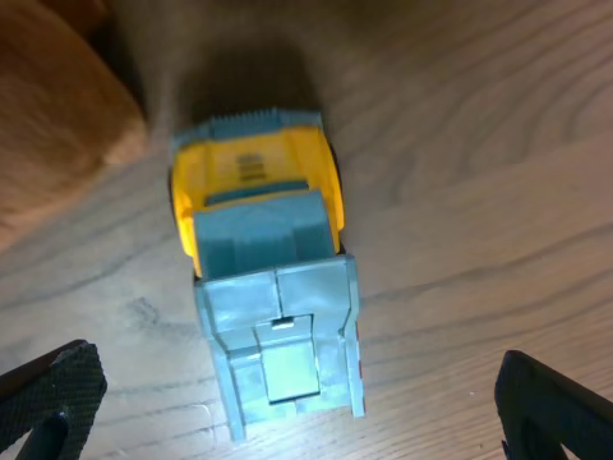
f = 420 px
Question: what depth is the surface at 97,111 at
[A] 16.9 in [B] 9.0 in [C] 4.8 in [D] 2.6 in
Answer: [C]

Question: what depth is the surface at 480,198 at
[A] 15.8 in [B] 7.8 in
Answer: [B]

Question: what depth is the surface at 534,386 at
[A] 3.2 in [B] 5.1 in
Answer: [A]

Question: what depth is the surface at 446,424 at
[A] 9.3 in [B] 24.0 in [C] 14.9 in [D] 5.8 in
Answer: [A]

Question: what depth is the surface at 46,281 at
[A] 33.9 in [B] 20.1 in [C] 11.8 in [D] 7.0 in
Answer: [D]

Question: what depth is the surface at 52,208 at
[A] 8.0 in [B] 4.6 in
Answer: [B]

